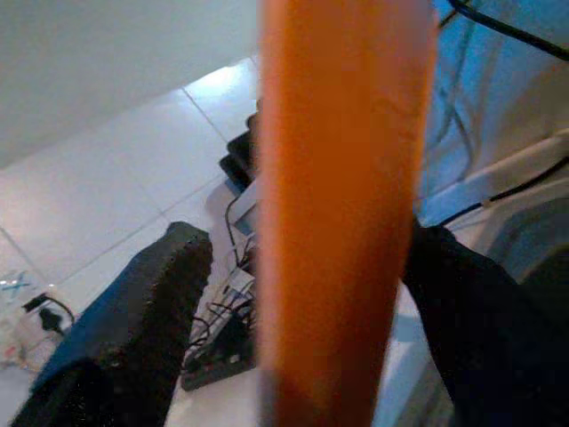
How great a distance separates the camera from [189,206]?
2.861 ft

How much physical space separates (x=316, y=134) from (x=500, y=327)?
1.94 inches

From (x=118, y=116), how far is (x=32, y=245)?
0.356 m

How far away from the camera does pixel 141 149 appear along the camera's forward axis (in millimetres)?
875

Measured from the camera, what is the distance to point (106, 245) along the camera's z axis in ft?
2.572

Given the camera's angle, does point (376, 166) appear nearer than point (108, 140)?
Yes

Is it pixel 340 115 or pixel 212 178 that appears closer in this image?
pixel 340 115

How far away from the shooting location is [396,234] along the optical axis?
0.081 meters

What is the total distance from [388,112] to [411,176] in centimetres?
1.6

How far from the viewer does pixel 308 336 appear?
0.238ft

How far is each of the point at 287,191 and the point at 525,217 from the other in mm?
355

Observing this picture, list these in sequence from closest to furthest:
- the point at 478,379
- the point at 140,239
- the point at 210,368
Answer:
the point at 478,379 < the point at 210,368 < the point at 140,239

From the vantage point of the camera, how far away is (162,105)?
0.924 metres

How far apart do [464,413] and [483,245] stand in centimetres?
33.5

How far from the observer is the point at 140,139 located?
880 mm

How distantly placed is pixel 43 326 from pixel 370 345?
2.630 feet

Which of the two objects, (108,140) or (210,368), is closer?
(210,368)

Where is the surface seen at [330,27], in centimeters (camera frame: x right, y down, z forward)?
(0.9, -3.6, 7.0)

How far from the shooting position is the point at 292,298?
0.235 feet

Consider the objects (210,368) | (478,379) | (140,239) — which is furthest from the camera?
(140,239)

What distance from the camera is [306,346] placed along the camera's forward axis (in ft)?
0.239

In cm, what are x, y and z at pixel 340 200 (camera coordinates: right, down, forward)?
(1.2, -0.2, 7.3)

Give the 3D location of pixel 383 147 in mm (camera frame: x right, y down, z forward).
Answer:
(22, -13, 78)
